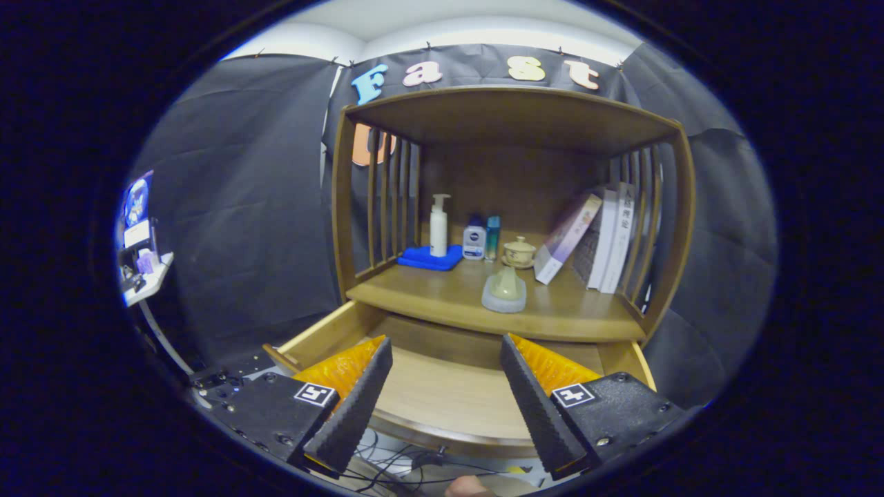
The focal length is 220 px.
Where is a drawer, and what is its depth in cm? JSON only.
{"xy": [446, 406], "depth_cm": 25.3}
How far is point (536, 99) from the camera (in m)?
0.225
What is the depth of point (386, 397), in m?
0.261
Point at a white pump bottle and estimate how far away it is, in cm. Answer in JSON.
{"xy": [437, 215], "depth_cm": 57.4}
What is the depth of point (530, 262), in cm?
55.2
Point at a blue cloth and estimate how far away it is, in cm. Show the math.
Location: (416, 257)
Opposite edges: (397, 259), (461, 257)
Apparent size = sqrt((461 - 397)**2 + (259 - 257)**2) = 64 px
Physical size ~ 16.7 cm
Depth = focal length * physical size / apparent size = 220 * 16.7 / 64 = 57.4 cm
